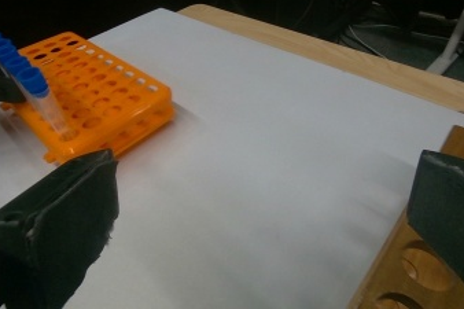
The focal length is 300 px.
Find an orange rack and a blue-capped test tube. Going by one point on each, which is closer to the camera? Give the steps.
Orange rack: pixel (116, 105), depth ≈ 29.7 cm
Blue-capped test tube: pixel (30, 78), depth ≈ 21.2 cm
Comparison: 21.2 < 29.7
Answer: blue-capped test tube
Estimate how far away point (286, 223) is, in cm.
24.4
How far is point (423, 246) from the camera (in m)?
0.137
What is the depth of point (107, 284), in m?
0.219
